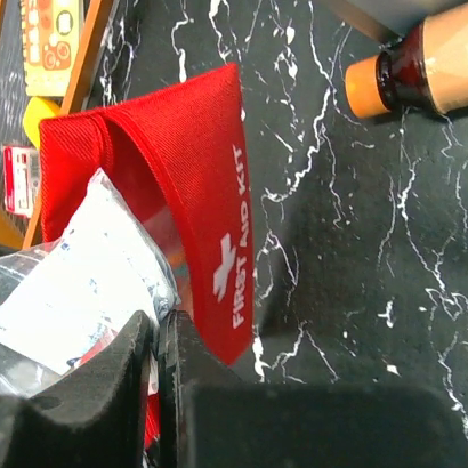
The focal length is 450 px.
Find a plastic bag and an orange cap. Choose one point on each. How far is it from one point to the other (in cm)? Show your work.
Plastic bag: pixel (17, 322), depth ≈ 16.5 cm
Orange cap: pixel (362, 93), depth ≈ 22.5 cm
Offset in the image plane ≈ 18.7 cm
Depth offset = 22.5 - 16.5 = 6.0 cm
Straight-line distance = √(offset in the image plane² + depth offset²) = √(18.7² + 6.0²) = 19.6 cm
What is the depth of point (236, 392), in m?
0.03
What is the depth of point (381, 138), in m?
0.26
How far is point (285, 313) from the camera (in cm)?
31.7
